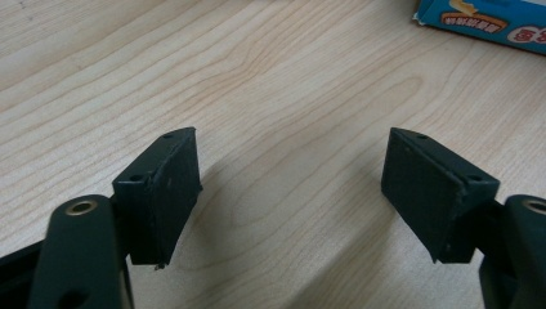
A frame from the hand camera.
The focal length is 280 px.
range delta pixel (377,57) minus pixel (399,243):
36 mm
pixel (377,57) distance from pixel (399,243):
86 mm
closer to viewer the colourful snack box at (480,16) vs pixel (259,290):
Pixel (259,290)
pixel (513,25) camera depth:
126 mm
